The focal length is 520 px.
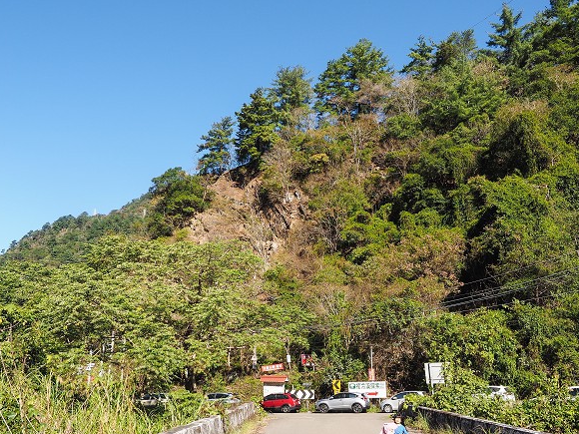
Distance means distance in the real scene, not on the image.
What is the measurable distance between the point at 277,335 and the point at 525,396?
1549 centimetres

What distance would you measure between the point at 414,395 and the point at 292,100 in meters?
55.4

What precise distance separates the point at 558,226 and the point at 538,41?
1201 inches

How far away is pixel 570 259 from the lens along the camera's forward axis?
31339mm

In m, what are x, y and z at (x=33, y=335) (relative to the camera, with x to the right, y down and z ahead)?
(-8.81, 4.08, 17.23)

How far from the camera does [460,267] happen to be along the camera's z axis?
39.0 m

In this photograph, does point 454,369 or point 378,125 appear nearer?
point 454,369

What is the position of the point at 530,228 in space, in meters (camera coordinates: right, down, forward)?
(15.50, 0.80, 34.36)

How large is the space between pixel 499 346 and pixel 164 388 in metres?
22.2

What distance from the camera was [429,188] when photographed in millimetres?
47740

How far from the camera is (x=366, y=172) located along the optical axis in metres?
57.7

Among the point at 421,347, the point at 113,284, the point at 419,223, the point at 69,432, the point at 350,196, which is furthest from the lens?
the point at 350,196

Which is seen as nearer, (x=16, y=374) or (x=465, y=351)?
(x=16, y=374)

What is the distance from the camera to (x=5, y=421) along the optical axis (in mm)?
5354

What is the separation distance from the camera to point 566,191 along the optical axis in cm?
3698

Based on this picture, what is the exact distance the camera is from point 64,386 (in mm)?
11231

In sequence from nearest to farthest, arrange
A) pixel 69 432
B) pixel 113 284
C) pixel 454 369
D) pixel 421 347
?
pixel 69 432 → pixel 113 284 → pixel 454 369 → pixel 421 347

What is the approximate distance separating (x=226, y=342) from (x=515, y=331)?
62.2 feet

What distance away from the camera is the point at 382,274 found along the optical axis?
40.6 m

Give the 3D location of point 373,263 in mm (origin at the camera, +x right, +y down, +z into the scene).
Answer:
(6745, 3793, 42017)

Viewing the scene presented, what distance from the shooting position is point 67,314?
16956mm

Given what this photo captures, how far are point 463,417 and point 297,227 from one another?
41578 millimetres

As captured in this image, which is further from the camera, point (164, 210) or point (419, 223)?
point (164, 210)
